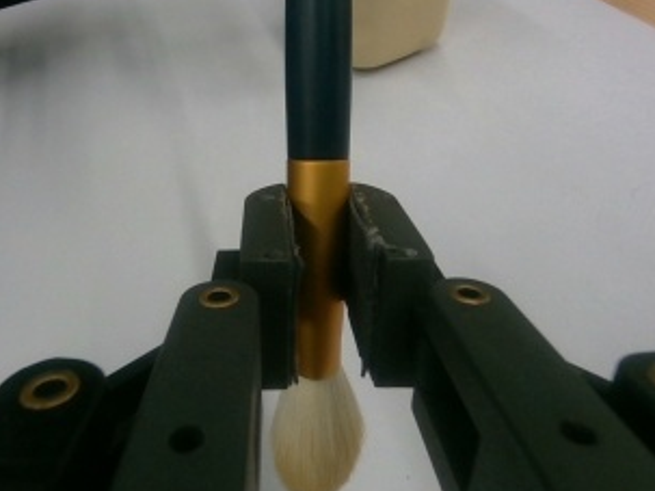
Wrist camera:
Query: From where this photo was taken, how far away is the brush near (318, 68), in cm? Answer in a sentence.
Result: The brush near (318, 68) is at a depth of 8 cm.
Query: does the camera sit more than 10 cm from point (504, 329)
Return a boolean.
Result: False
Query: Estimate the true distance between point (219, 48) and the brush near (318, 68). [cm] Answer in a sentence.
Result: A string stretched from point (219, 48) to the brush near (318, 68) would measure 33 cm.
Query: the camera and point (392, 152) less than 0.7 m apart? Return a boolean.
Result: True
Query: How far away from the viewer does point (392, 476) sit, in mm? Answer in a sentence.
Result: Point (392, 476) appears at a camera distance of 179 mm.
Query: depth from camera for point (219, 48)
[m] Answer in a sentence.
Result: The z-distance from the camera to point (219, 48) is 0.37 m.
